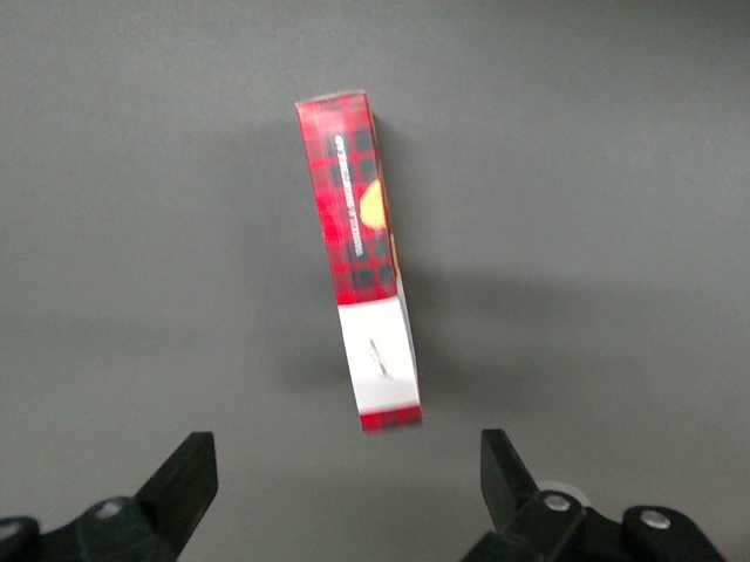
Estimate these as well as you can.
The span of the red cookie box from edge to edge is 0.041 meters.
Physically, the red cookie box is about 0.213 meters in length.
